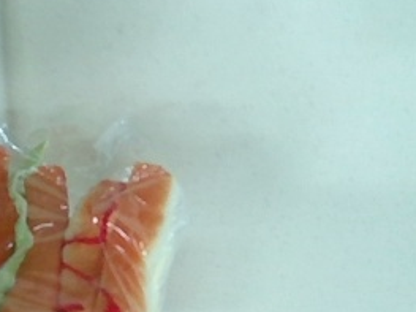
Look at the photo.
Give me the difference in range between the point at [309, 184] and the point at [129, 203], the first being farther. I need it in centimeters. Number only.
8.2

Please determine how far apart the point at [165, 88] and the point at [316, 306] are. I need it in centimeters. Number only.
10.5

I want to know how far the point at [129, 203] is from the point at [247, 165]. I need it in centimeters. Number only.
8.4

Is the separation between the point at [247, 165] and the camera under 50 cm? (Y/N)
Y

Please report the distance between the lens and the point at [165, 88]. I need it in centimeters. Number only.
20.7

